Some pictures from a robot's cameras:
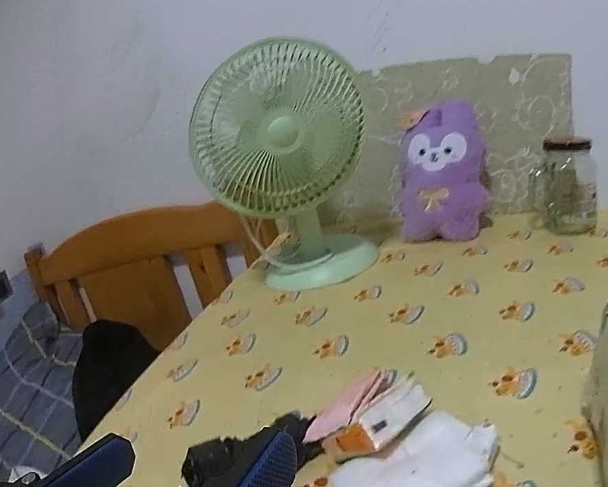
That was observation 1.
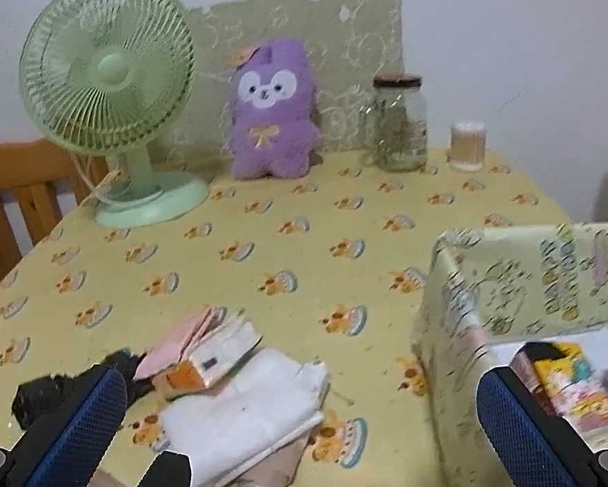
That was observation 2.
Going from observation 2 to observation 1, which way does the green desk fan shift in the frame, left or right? Right.
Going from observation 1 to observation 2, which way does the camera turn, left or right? Right.
